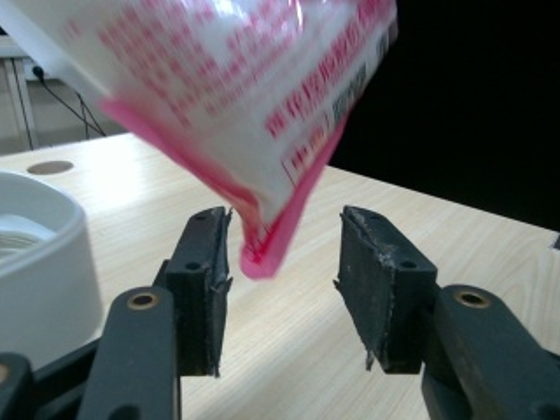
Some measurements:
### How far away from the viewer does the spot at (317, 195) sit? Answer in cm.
39.6

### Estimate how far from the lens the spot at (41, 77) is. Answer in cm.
137.2

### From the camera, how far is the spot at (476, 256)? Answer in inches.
12.0

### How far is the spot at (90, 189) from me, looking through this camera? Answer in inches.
14.7

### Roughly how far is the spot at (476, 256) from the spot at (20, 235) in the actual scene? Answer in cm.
30.2

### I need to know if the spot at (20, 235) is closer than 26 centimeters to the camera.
Yes

